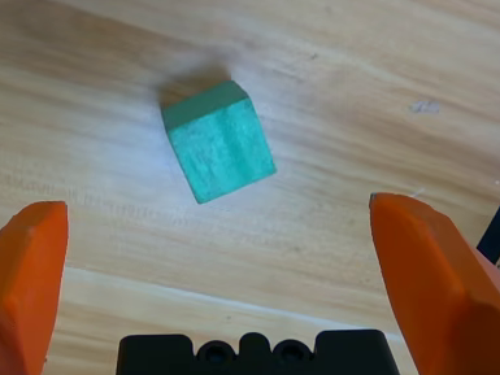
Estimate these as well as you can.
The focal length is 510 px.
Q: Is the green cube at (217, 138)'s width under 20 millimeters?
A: no
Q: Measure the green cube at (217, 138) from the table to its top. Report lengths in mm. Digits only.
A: 41
